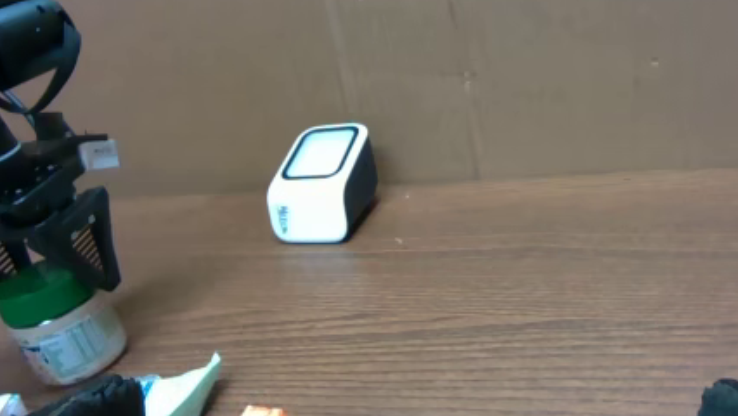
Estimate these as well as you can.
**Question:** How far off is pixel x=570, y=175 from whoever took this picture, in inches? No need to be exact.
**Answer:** Pixel x=570, y=175 has a depth from the camera of 23 inches.

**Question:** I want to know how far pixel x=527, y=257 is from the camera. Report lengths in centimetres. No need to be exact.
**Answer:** Pixel x=527, y=257 is at a depth of 47 centimetres.

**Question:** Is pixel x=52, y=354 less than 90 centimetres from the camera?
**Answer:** Yes

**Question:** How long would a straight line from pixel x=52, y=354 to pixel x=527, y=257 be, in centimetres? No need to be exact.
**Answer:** Pixel x=52, y=354 and pixel x=527, y=257 sit about 38 centimetres from each other.

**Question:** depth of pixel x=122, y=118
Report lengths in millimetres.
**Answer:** The camera is separated from pixel x=122, y=118 by 835 millimetres.

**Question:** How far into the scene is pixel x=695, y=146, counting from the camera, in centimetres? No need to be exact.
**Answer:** Relative to the camera, pixel x=695, y=146 sits at a depth of 53 centimetres.

